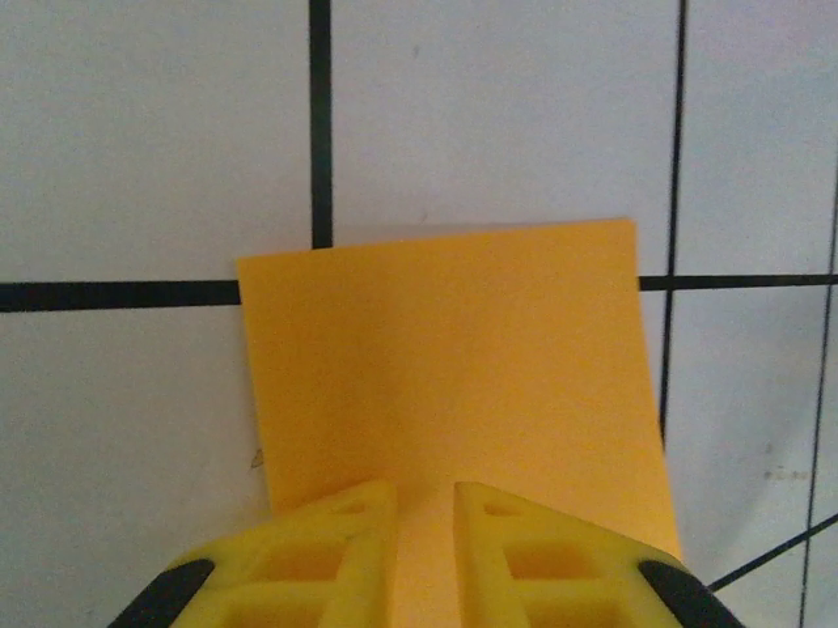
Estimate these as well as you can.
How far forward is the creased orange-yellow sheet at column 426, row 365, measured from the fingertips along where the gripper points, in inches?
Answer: 0.7 in
